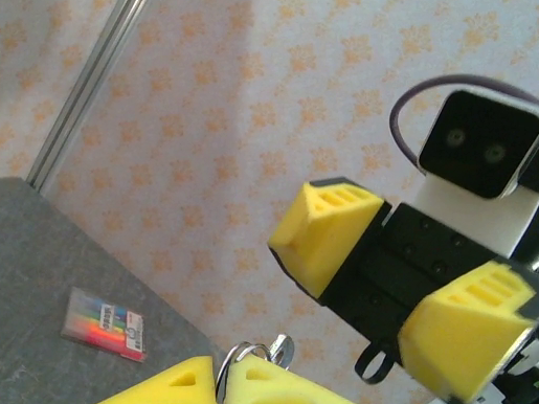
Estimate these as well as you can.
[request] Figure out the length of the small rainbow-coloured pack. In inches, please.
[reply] 5.0 inches
